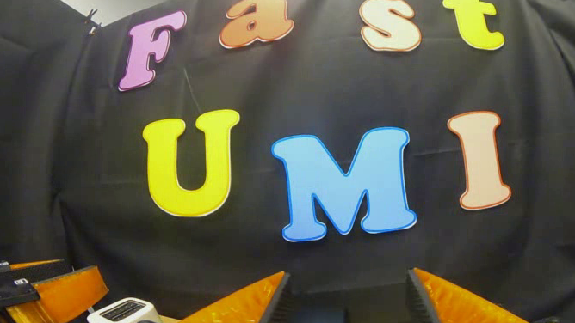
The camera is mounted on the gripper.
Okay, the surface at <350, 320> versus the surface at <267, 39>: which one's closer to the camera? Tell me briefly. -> Closer: the surface at <350, 320>
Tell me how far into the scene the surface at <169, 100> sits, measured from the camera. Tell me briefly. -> Depth: 0.806 m.
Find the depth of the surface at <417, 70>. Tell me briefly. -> About 0.700 m.
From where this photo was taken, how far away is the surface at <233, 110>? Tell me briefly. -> The depth is 0.764 m.
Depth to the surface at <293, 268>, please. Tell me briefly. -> 0.683 m from the camera.
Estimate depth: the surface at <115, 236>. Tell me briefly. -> Its depth is about 0.749 m.
